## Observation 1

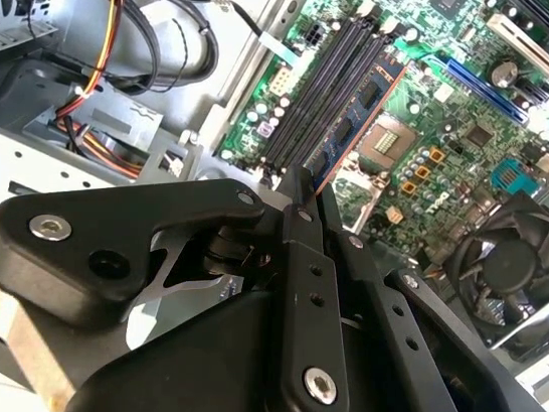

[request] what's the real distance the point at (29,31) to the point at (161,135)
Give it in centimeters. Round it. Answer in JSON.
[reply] {"answer_cm": 11}
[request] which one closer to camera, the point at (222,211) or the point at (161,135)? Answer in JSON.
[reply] {"answer": "point at (222,211)"}
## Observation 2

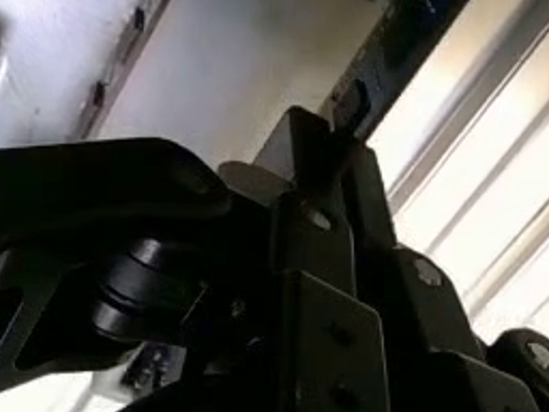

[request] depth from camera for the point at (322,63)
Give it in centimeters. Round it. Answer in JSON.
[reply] {"answer_cm": 18}
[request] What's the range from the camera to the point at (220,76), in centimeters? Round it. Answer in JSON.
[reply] {"answer_cm": 18}
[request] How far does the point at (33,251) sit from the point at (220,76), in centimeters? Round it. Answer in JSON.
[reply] {"answer_cm": 9}
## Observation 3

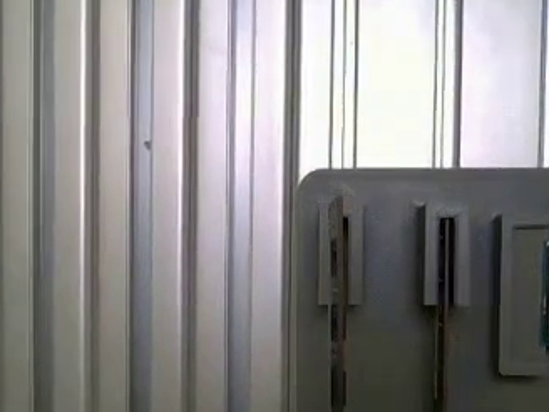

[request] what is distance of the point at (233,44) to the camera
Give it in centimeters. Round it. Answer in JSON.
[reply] {"answer_cm": 26}
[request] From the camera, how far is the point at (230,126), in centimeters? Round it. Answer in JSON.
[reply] {"answer_cm": 26}
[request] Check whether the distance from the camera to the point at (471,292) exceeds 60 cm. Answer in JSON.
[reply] {"answer": false}
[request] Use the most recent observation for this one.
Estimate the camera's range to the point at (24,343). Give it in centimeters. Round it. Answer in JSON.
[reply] {"answer_cm": 26}
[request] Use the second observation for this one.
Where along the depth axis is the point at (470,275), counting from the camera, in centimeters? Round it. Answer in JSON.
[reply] {"answer_cm": 22}
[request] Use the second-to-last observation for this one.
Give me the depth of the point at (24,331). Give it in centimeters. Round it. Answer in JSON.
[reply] {"answer_cm": 10}
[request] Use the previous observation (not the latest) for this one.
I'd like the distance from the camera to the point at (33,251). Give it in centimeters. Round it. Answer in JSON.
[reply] {"answer_cm": 9}
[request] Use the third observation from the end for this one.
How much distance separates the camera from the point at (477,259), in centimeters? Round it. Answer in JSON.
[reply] {"answer_cm": 32}
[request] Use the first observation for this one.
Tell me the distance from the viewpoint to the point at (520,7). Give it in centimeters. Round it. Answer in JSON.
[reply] {"answer_cm": 28}
